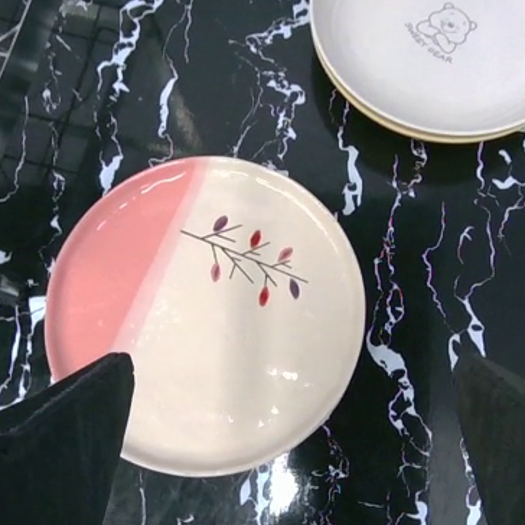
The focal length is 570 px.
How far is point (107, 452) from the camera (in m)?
0.130
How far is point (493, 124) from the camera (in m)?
0.384
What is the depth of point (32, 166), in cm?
41.8
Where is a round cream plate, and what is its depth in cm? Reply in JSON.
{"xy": [208, 268], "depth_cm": 38.8}
